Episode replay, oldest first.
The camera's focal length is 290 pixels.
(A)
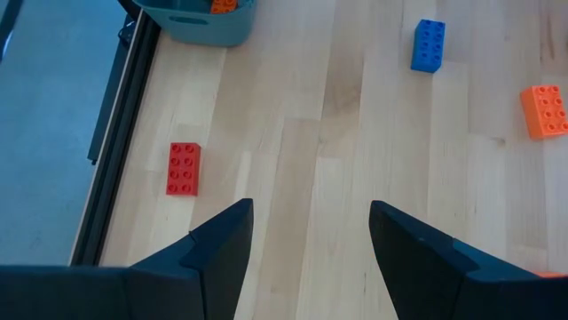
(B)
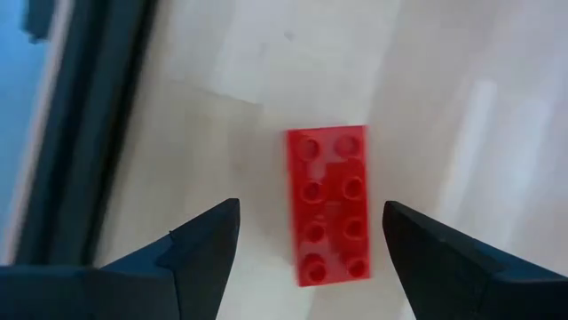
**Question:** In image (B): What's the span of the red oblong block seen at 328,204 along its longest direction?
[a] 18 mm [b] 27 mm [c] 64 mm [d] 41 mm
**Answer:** [c] 64 mm

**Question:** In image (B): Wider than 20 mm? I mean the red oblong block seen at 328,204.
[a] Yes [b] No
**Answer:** [a] Yes

